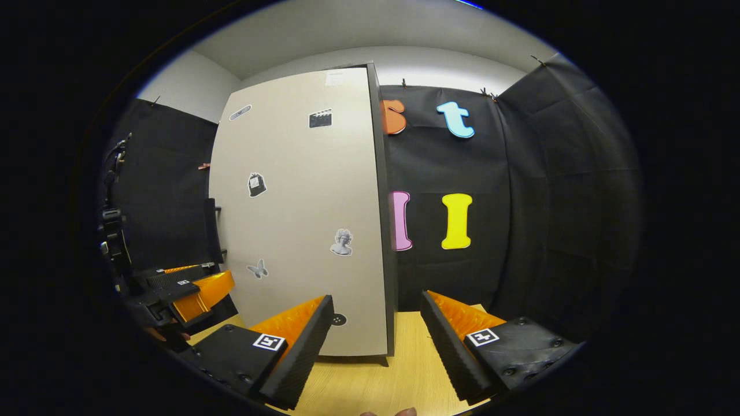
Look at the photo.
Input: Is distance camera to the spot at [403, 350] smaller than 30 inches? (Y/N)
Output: Y
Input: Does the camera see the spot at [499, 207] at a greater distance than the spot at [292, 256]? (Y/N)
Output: Y
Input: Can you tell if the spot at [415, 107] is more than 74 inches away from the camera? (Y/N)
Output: N
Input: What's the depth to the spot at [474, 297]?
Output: The spot at [474, 297] sits 31.8 inches from the camera.
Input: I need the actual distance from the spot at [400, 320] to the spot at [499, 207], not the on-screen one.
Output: The 3D distance between the spot at [400, 320] and the spot at [499, 207] comes to 30.2 inches.
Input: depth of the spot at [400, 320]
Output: Along the camera's viewing axis, the spot at [400, 320] is 25.9 inches out.
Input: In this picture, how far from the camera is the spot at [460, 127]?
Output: The distance from the camera to the spot at [460, 127] is 29.9 inches.
